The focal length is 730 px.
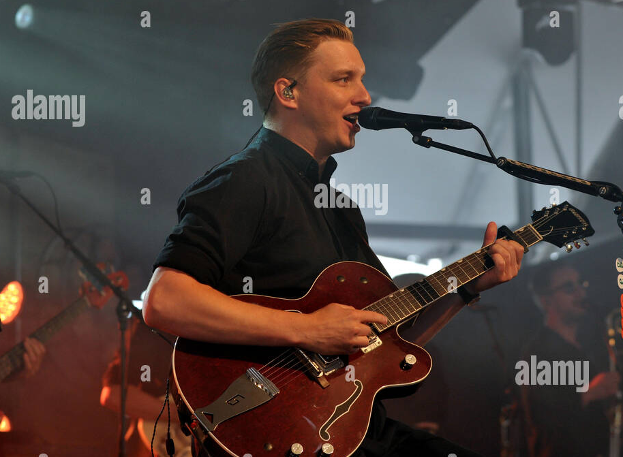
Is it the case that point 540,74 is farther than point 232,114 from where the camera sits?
Yes

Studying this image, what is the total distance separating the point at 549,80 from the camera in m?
6.45

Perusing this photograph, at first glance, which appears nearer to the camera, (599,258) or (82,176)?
(82,176)

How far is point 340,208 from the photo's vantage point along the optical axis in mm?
2627

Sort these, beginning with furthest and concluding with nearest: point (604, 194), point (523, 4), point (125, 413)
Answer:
point (523, 4) > point (125, 413) > point (604, 194)

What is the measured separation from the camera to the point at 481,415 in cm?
533

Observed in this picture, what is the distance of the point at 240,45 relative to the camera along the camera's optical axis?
5279 millimetres

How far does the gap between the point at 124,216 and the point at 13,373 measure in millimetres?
1224

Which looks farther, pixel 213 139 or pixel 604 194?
pixel 213 139

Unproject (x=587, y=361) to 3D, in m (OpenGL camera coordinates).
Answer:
(2.06, -1.00, -5.37)

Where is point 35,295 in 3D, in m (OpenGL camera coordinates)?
(-1.77, -0.43, -4.81)

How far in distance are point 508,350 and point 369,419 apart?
366cm

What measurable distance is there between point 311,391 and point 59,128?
137 inches

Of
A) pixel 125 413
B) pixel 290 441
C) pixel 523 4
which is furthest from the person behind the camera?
pixel 523 4

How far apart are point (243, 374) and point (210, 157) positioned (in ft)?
10.9

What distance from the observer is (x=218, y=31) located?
17.2 ft

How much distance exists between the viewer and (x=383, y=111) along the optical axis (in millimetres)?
2463

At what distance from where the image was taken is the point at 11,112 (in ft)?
15.8

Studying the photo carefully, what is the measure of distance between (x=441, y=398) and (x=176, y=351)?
3.48 meters

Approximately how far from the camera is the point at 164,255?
6.79ft

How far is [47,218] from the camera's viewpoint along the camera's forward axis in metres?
4.81

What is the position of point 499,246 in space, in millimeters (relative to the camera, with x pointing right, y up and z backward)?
(662, -65, -2550)

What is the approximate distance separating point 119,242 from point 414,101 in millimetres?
2561
